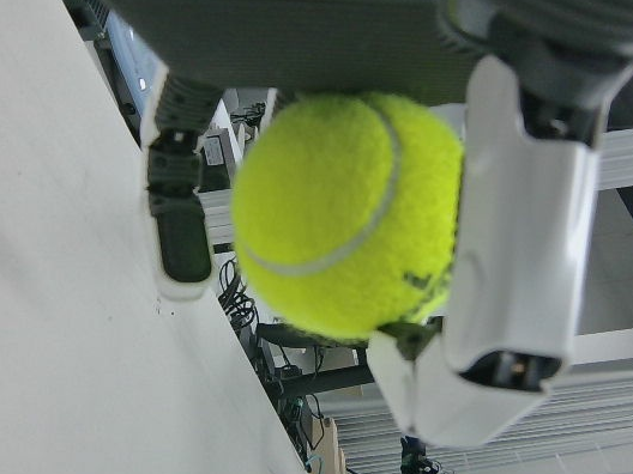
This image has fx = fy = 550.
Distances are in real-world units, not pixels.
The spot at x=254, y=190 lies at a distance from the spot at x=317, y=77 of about 29 mm.
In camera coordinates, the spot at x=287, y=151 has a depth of 114 mm.
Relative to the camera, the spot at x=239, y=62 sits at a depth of 102 mm.
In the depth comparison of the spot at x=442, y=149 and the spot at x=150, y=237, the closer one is the spot at x=442, y=149.
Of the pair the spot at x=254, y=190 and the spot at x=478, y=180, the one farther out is the spot at x=254, y=190.
